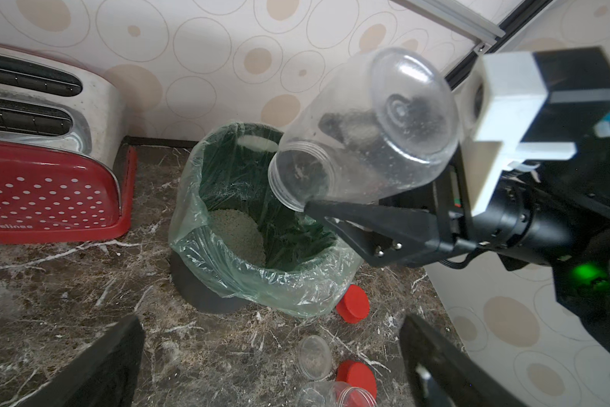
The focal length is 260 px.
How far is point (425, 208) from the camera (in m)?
0.169
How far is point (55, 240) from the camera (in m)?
0.389
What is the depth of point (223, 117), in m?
0.622
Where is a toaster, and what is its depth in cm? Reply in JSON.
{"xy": [20, 161], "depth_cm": 27.1}
